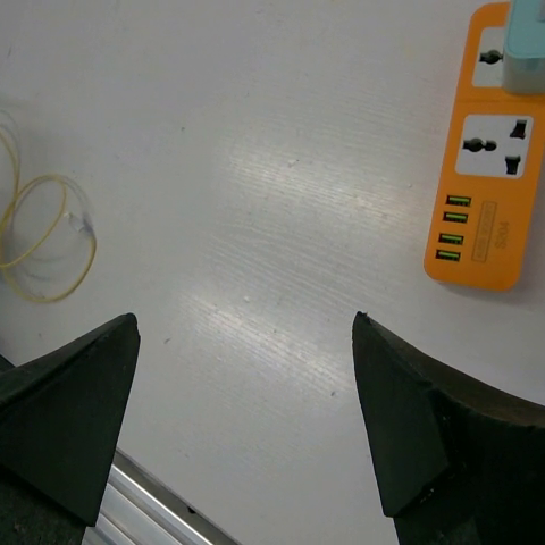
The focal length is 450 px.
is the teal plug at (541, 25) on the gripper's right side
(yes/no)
Yes.

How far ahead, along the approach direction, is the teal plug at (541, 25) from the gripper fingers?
About 0.13 m.

